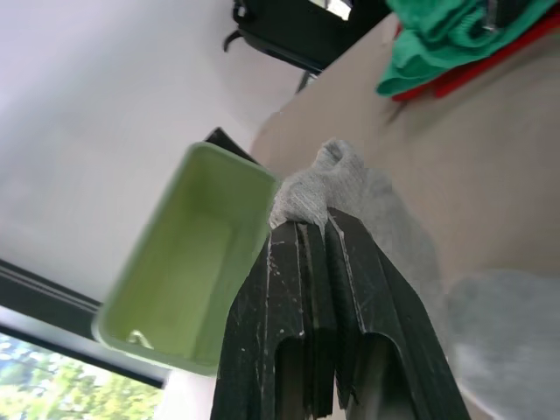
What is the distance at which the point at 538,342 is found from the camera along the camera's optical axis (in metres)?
0.179

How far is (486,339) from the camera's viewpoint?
19.9 centimetres

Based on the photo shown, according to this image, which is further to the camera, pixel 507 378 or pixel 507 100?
pixel 507 100

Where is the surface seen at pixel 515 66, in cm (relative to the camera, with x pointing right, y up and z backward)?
(20.3, 12.0, -29.2)

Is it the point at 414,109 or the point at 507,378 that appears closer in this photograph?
the point at 507,378

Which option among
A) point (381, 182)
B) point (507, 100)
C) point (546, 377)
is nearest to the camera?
point (381, 182)

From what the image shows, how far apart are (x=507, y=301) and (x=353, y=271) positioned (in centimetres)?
18.7

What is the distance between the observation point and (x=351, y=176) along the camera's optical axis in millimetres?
113

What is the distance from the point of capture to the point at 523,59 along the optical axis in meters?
0.289

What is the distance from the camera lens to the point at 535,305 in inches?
7.41

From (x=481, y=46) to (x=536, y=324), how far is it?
0.787 feet

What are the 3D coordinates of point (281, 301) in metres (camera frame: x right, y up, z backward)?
(0.000, -0.016, -0.060)

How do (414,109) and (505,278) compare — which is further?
(414,109)

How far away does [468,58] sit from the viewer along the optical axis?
1.004 ft

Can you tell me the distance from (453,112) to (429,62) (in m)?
0.052

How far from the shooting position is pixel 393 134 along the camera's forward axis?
391 mm

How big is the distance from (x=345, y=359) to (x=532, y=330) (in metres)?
0.180

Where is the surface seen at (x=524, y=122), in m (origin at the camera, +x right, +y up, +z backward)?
(0.185, 0.064, -0.258)

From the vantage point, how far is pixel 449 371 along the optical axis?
5.4 cm

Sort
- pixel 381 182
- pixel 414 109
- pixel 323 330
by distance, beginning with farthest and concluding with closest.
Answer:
pixel 414 109, pixel 381 182, pixel 323 330

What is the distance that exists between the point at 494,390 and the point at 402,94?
29.5 centimetres

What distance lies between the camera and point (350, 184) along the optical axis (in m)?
0.113

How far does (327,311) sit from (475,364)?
0.186 meters
